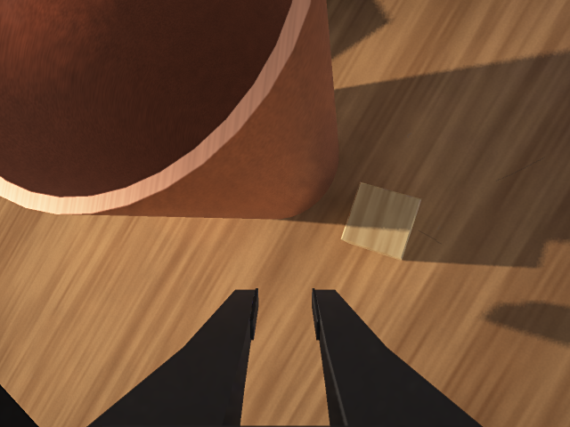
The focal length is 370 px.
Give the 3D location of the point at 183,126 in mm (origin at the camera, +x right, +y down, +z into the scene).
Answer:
(-42, -36, 153)

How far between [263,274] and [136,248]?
71 mm

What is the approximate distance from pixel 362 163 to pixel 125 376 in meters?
0.156

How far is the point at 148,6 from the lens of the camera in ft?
0.379

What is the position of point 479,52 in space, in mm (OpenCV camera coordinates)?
(83, -69, 156)

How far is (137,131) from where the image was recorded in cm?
12.9

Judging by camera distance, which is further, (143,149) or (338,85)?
(338,85)

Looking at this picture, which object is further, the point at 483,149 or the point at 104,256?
the point at 104,256

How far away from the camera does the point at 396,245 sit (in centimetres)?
13.3

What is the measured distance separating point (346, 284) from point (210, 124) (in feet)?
0.308

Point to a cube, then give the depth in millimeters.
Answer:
(380, 221), 136 millimeters

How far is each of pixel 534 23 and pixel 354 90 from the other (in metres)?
0.076

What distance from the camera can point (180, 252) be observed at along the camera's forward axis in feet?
0.603

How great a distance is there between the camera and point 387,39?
0.553 feet

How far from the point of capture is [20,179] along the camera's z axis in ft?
0.239

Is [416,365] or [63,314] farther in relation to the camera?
[63,314]

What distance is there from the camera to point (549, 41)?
14.9cm

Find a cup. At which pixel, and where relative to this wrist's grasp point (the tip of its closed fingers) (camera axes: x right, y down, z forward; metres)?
[160, 100], offset (-0.047, -0.072, 0.010)

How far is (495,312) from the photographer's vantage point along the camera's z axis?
5.58 inches
